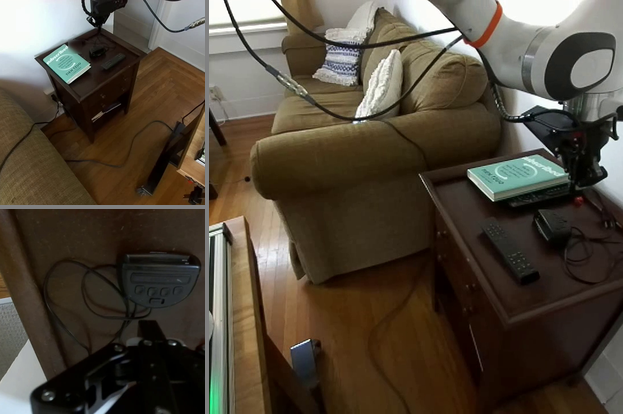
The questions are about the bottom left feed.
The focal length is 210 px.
Depth of pixel column 164, row 308 from the viewer? Measure in cm. Digits only.
=> 31.3
Where along the depth axis is pixel column 43, row 275, counting from the camera? Measure in cm. Digits only.
=> 29.5
Less than 20 cm from the camera: is that where pixel column 35, row 274 is? True or false?
=> False.
Who's closer to the camera, pixel column 98, row 251 or pixel column 56, row 330?
=> pixel column 98, row 251
Please verify whether the lens is less than 60 cm from pixel column 41, row 277. True or false?
=> True.
Compute the norm of the vector from pixel column 98, row 251 to pixel column 156, row 300. Measure in cm. Digits only.
=> 9.8
